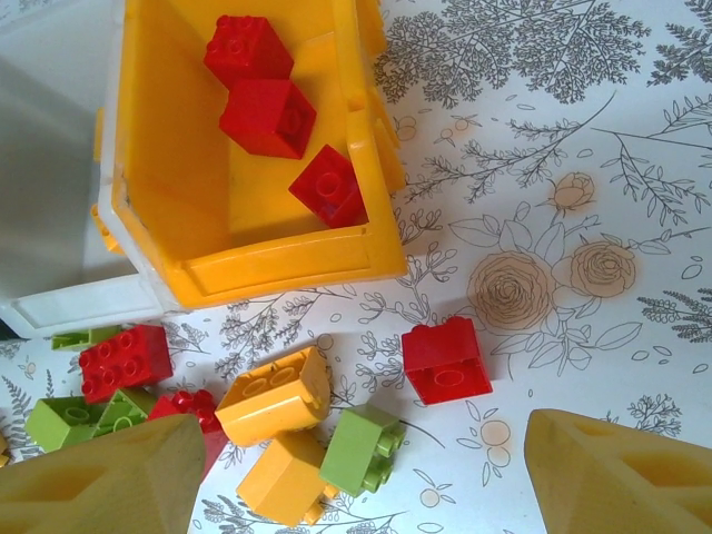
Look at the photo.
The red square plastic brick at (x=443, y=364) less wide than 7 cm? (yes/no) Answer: Yes.
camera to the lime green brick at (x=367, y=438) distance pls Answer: 0.182 m.
